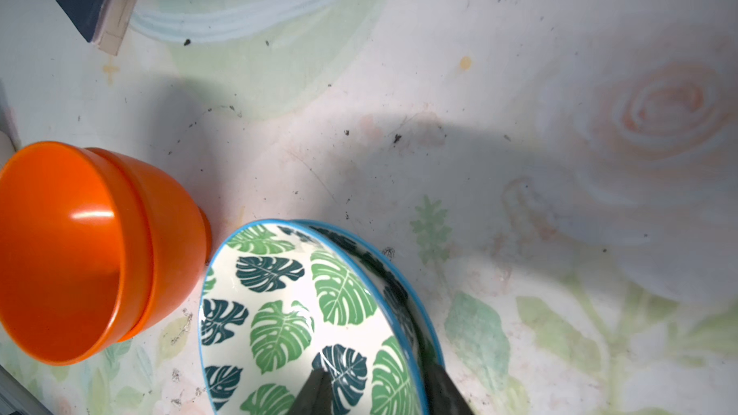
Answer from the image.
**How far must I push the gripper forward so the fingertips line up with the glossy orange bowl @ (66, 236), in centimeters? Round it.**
~9 cm

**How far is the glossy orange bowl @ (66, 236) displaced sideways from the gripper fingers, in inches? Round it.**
Left: 8 in

